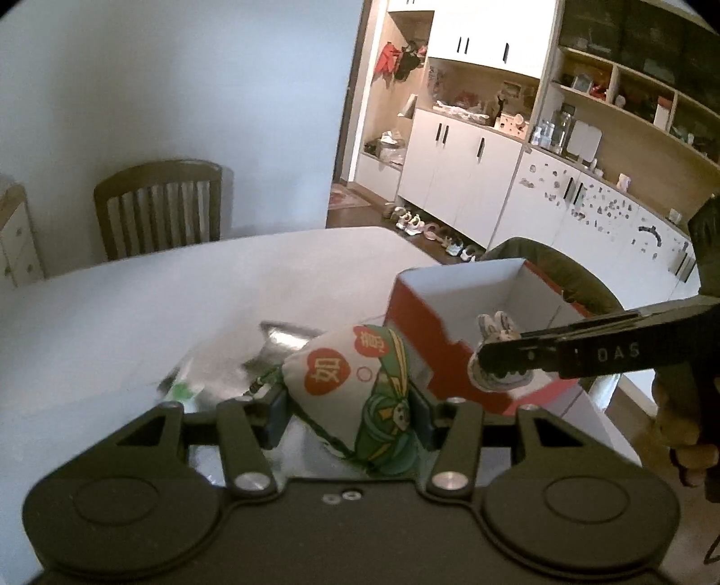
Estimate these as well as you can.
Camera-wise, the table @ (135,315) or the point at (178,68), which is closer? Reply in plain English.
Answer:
The table @ (135,315) is nearer.
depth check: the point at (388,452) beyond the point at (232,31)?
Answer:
No.
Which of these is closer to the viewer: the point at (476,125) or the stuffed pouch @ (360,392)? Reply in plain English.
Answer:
That's the stuffed pouch @ (360,392).
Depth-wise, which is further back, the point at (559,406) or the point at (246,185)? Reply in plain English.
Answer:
My answer is the point at (246,185).
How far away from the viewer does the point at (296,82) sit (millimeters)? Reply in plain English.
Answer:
It's about 1040 mm away.
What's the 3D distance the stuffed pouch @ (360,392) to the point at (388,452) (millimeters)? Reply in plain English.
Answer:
Around 27 mm, point to point.
